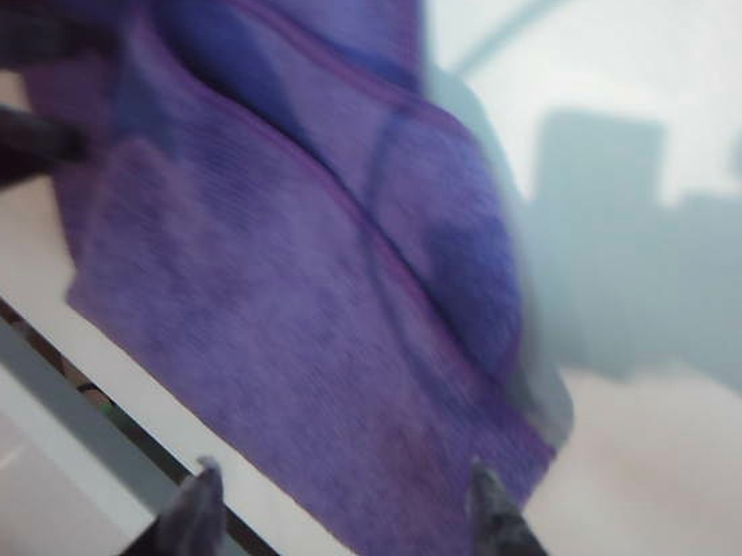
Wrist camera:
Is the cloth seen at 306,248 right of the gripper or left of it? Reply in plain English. Hmm, left.
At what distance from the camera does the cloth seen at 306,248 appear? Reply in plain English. Roughly 171 mm.
